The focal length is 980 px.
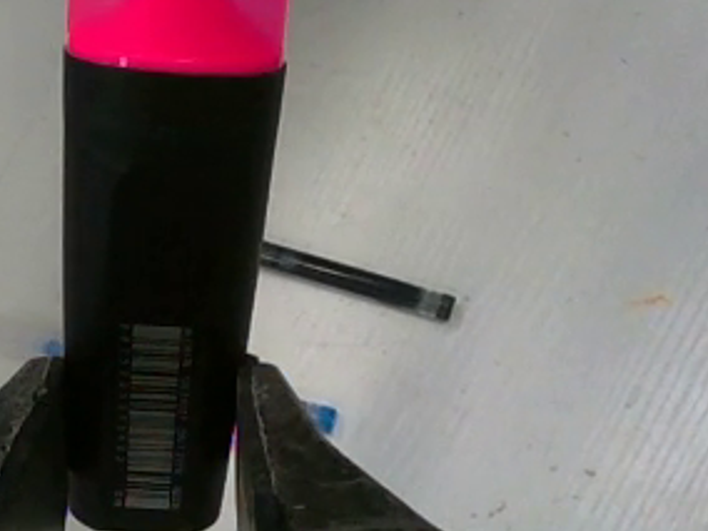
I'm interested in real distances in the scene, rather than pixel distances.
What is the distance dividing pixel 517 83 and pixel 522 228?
56 mm

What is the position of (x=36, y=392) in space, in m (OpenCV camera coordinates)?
(-0.041, 0.017, 0.123)

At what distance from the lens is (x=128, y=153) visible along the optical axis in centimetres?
11.6

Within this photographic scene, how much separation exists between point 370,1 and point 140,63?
29.2 centimetres

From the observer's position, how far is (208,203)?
0.121 metres

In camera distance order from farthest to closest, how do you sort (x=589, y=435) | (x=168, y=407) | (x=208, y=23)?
(x=589, y=435) → (x=168, y=407) → (x=208, y=23)

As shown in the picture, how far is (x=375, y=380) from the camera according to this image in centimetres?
35.7

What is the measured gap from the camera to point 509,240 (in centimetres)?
36.7

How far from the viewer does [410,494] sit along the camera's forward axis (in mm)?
348

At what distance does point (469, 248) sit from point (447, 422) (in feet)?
0.208

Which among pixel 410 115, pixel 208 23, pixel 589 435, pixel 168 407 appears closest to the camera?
pixel 208 23

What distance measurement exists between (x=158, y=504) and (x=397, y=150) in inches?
9.82

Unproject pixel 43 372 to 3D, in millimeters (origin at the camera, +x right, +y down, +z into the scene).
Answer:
(-43, 15, 132)

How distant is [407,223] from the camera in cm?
37.0

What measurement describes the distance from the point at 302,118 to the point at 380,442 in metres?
0.126

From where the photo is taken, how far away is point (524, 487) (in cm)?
34.7

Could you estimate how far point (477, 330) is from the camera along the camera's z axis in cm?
36.0

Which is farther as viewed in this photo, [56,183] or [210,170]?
[56,183]

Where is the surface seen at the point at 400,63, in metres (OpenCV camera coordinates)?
(0.017, -0.077, 0.384)

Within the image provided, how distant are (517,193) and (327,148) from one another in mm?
71

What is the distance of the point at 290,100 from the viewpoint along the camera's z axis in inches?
15.07

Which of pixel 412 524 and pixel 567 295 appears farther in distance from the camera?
pixel 567 295

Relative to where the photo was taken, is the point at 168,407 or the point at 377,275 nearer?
the point at 168,407
